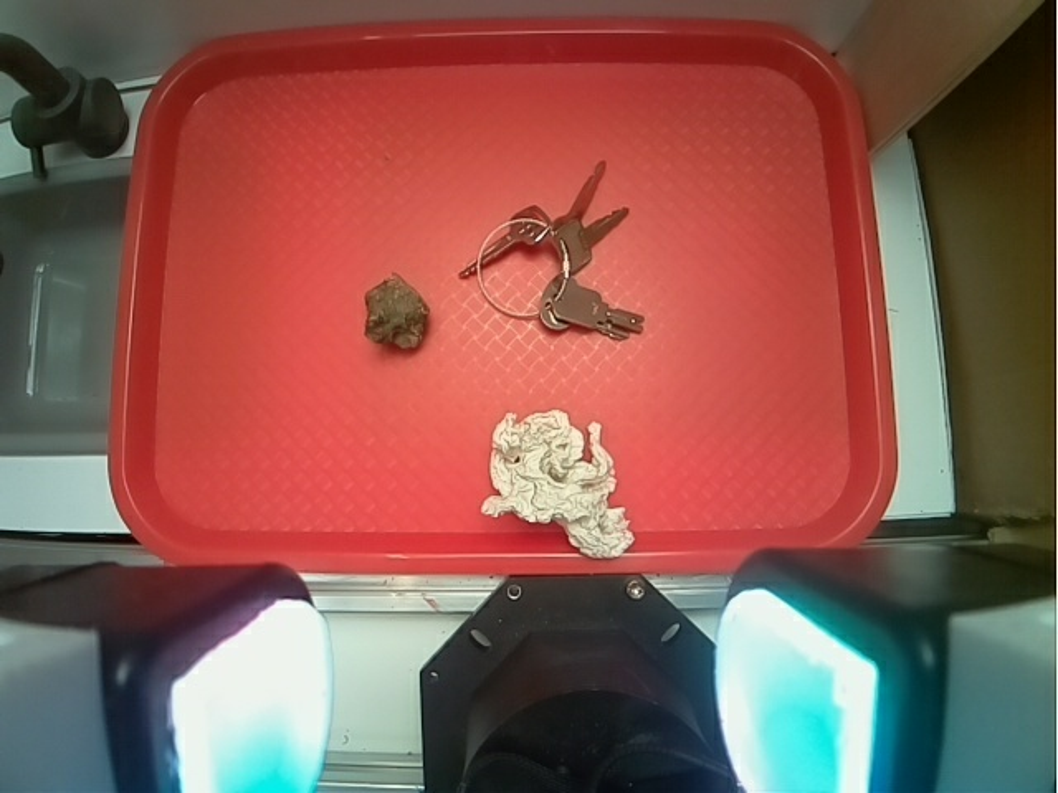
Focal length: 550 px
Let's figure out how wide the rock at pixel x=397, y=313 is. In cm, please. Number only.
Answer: 3.1
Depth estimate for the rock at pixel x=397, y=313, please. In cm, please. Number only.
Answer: 27.1
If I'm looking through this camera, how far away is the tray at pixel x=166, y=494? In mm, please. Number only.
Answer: 291
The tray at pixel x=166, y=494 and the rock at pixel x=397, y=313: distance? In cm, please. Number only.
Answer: 16.4
